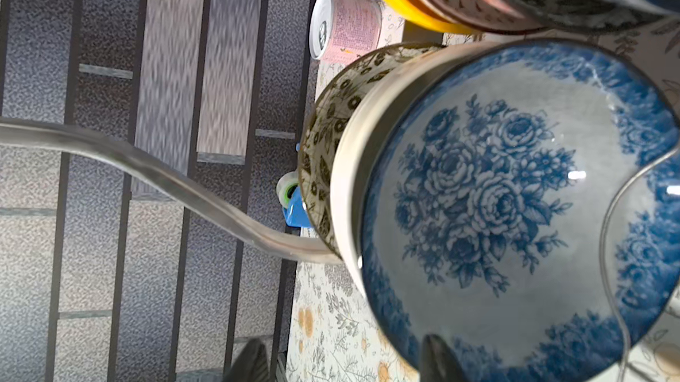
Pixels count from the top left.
Question: I want to know the distance between the gripper fingertips and the blue-and-white bowl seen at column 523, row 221. Answer in a sentence.
Answer: I estimate 4.6 inches.

